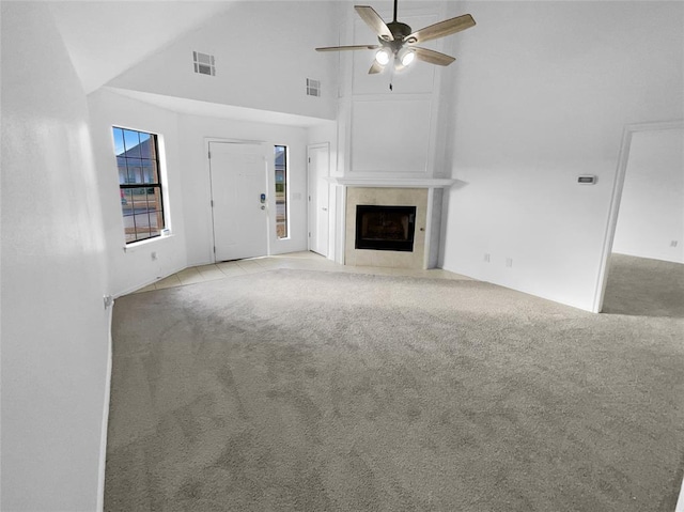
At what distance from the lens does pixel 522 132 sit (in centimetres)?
465

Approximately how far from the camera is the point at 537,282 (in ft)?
15.6

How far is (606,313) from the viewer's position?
13.7 ft

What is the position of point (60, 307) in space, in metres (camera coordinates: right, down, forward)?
(-1.07, 0.19, 1.36)

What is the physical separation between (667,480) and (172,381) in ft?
10.4

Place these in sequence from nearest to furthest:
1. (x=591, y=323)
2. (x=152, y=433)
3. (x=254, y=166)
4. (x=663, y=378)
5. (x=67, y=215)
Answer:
(x=67, y=215) → (x=152, y=433) → (x=663, y=378) → (x=591, y=323) → (x=254, y=166)

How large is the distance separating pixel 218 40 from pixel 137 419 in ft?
14.1

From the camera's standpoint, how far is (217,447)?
2.11 meters

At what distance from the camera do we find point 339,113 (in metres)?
5.79

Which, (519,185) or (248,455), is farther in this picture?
(519,185)

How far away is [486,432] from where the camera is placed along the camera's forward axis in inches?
89.3

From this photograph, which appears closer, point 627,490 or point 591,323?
point 627,490

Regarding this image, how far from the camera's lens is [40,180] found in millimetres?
1287

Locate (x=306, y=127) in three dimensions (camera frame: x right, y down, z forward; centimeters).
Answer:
(-65, -234, 655)

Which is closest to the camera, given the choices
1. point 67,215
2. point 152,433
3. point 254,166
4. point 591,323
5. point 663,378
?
point 67,215

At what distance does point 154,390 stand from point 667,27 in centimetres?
548

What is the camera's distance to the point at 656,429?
2330 millimetres

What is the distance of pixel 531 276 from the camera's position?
15.7 ft

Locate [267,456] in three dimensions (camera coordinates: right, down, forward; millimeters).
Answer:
(-424, 1146, 2053)

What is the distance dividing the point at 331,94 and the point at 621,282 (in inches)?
207

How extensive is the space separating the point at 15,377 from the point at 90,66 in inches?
119

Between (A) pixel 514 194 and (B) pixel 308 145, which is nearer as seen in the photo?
(A) pixel 514 194

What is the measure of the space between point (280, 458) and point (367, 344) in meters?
1.46
